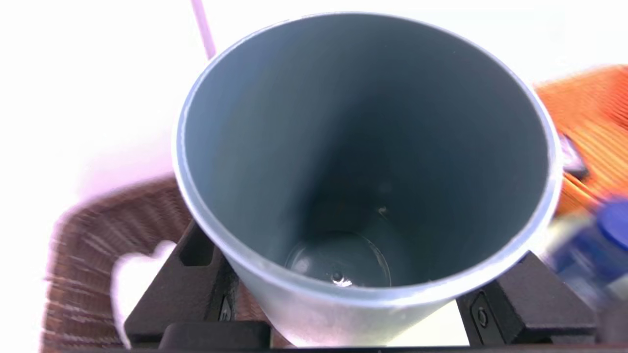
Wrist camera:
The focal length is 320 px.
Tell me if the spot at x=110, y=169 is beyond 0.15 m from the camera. yes
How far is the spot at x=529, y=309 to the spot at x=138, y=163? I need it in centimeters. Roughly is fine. It's about 39 cm.
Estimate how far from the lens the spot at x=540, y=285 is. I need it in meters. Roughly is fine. Close to 0.08 m.
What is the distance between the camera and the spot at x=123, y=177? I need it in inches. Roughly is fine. The spot at x=123, y=177 sits about 14 in away.
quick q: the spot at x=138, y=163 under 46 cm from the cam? yes
